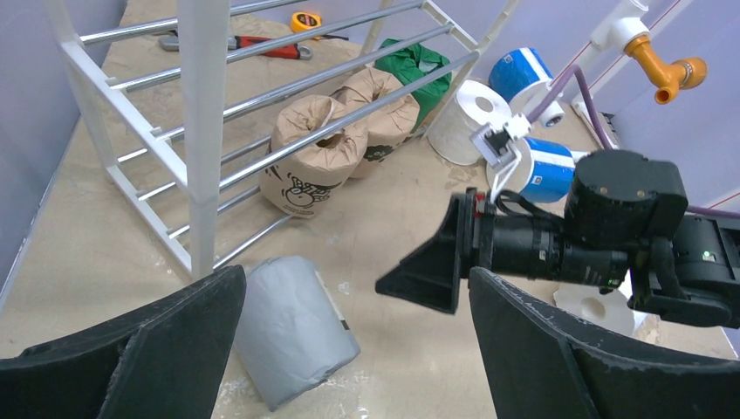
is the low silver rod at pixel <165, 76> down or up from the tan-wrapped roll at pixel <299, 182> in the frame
up
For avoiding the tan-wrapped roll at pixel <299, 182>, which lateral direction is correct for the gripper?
right
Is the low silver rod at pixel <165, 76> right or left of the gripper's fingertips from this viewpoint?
left
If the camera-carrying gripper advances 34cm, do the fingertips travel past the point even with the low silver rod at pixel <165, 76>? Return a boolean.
true
